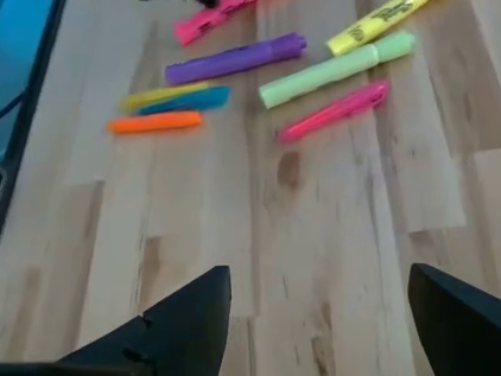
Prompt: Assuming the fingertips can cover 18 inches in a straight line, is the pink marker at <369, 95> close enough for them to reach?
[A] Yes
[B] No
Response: A

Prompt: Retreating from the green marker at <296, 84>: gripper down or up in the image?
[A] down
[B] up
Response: A

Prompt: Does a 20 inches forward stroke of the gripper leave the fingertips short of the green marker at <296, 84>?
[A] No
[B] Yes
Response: A

